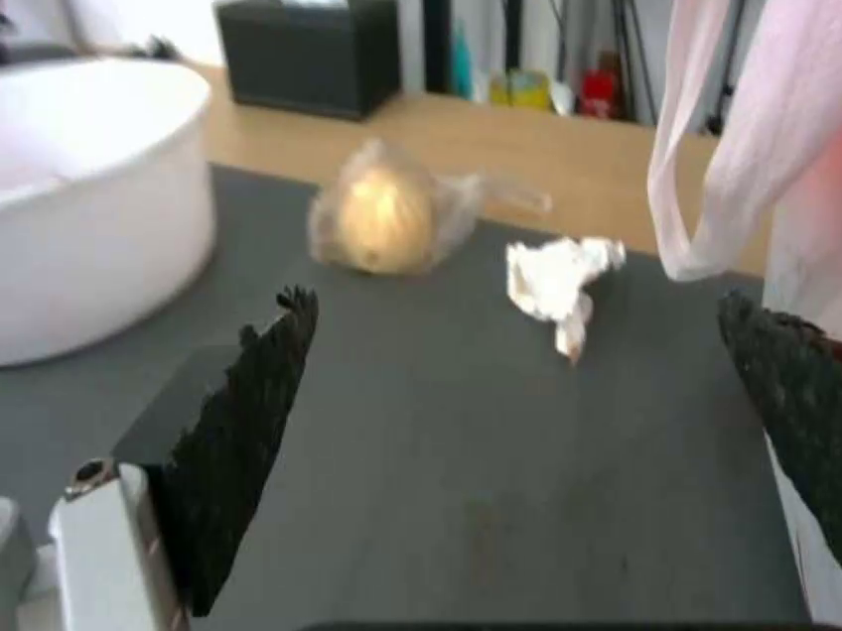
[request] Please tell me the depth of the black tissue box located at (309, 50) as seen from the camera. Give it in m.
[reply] 0.592 metres
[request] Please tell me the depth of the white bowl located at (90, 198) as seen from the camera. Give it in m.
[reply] 0.276 metres
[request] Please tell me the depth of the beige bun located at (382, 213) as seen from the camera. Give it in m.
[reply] 0.362 metres
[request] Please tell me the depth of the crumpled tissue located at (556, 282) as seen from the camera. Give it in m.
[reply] 0.319 metres
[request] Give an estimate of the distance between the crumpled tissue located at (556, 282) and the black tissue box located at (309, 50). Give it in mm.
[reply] 439 millimetres
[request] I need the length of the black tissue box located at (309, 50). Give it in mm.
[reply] 230 millimetres
